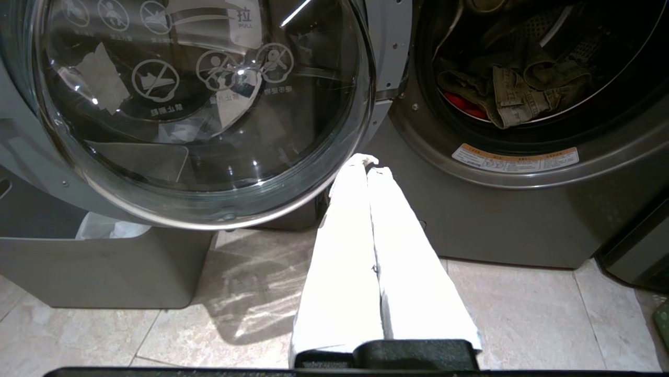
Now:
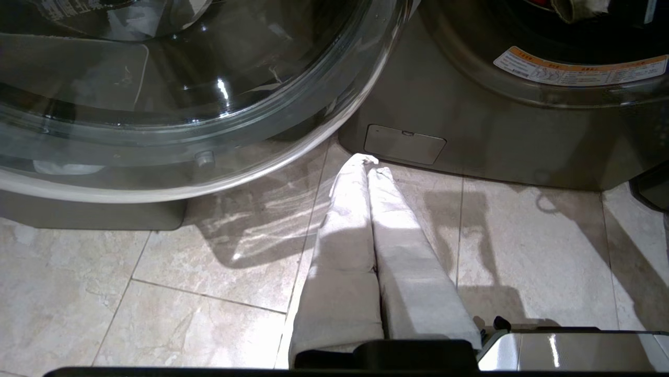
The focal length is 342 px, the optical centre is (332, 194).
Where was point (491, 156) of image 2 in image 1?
[466, 236]
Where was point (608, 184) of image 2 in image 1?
[576, 261]
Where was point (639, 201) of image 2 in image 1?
[609, 278]
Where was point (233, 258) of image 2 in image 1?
[236, 335]
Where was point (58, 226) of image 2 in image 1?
[75, 304]
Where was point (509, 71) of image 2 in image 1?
[465, 162]
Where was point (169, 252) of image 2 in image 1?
[175, 330]
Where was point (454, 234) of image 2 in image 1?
hidden
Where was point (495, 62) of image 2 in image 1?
[453, 155]
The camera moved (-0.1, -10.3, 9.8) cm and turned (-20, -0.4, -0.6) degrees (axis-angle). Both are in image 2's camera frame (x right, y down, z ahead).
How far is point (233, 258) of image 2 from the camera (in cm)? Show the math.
Match in image 1: (236, 335)
Lens distortion: small
Corrected for the turn = (236, 335) rotated by (20, 0.4, 0.6) degrees = (245, 207)
Shift in y = 207 − 258 = -51 px
Pixels from centre = 207 − 194 = 13 px
Depth = (focal length × move down − pixels from centre × move ahead) ÷ shift = (342 × (-10.3) − 13 × 9.8) ÷ (-51) = (-3522.6 − 127.4) ÷ (-51) = -3650 ÷ (-51) = 71.6 cm
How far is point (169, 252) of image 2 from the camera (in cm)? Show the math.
Match in image 1: (175, 330)
Lens distortion: small
Corrected for the turn = (175, 330) rotated by (20, 0.4, 0.6) degrees = (188, 202)
Shift in y = 202 − 252 = -50 px
Pixels from centre = 202 − 194 = 8 px
Depth = (focal length × move down − pixels from centre × move ahead) ÷ shift = (342 × (-10.3) − 8 × 9.8) ÷ (-50) = (-3522.6 − 78.4) ÷ (-50) = -3601 ÷ (-50) = 72.0 cm
